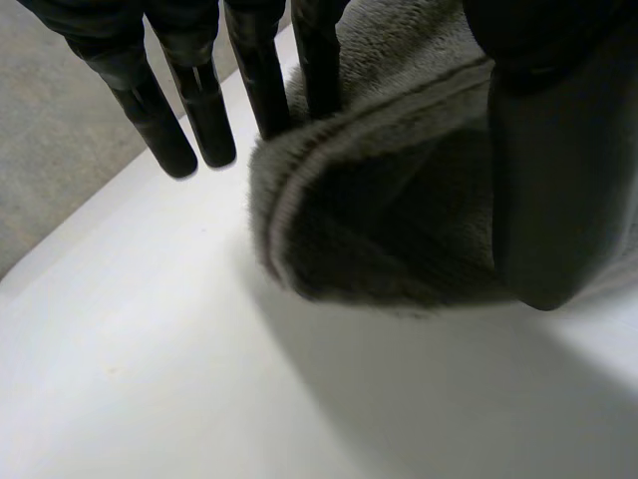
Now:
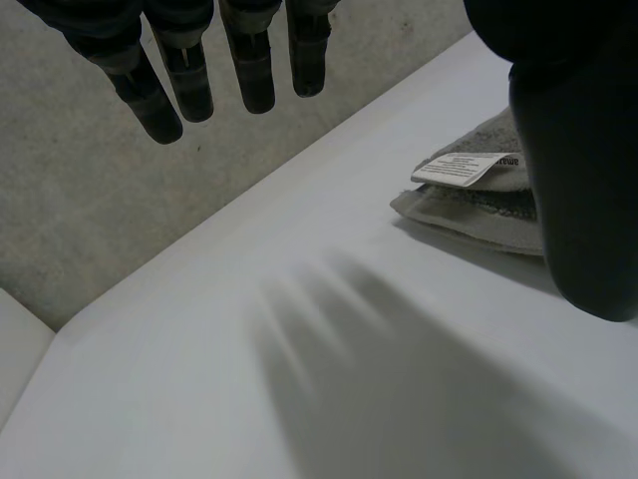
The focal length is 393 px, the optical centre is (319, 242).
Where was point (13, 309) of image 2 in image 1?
out of view
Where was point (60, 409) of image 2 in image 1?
[6, 364]
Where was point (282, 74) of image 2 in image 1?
out of view
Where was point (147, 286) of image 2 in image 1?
[83, 232]
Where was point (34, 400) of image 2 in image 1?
out of view
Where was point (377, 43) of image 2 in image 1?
out of view
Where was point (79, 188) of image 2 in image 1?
out of view
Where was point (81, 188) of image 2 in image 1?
out of view
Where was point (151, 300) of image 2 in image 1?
[87, 246]
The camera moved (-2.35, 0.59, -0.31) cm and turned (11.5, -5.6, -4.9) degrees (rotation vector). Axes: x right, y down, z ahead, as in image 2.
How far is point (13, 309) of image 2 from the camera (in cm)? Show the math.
Same point in image 1: out of view, so can't triangulate
Depth by eye ≈ 55.9 cm
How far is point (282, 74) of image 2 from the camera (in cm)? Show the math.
Same point in image 1: out of view, so can't triangulate
Depth by eye ≈ 63.7 cm
